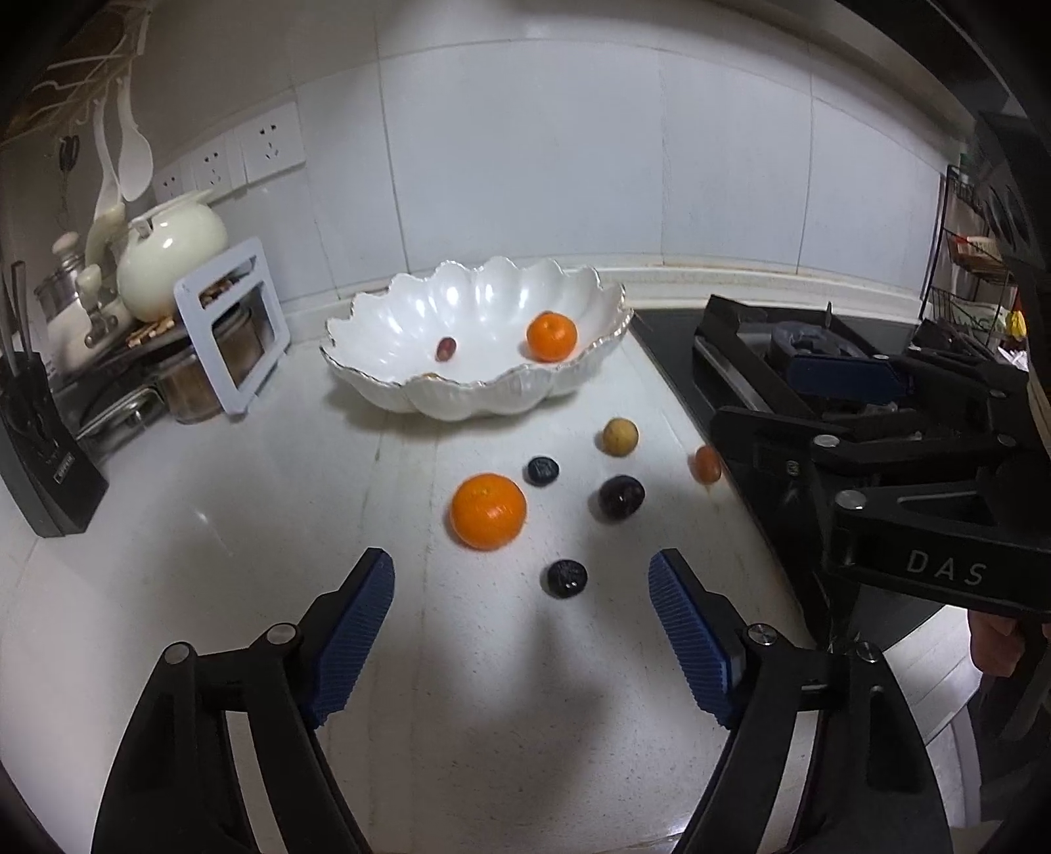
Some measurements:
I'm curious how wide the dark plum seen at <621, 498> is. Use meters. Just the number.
0.029

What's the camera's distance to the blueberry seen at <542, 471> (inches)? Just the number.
10.5

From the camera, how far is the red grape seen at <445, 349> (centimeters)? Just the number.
38.5

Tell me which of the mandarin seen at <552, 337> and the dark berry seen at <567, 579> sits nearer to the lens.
dark berry

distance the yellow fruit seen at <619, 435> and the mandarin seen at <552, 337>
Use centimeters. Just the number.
12.6

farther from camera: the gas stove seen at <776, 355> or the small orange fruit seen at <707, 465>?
gas stove

